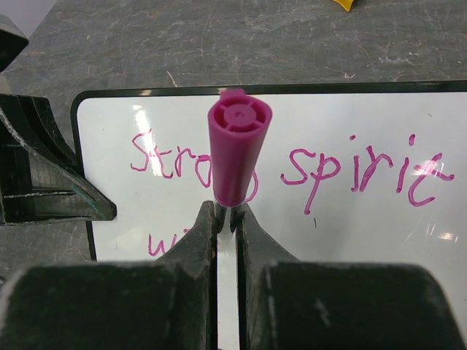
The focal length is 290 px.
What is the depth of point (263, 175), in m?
0.184
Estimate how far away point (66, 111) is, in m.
0.433
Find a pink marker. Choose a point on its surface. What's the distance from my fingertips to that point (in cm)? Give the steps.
Where the fingertips would meet: at (227, 210), depth ≈ 14.9 cm
Pink marker: at (236, 149), depth ≈ 6.2 cm
Ahead = object depth − fingertip depth = 6.2 − 14.9 = -8.7 cm
Right of the fingertips ≈ 0.3 cm
Down from the fingertips ≈ -2.4 cm
Total distance = √(ahead² + right² + down²) = √((-8.7)² + 0.3² + (-2.4)²) = 9.0 cm
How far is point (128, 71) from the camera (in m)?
0.430
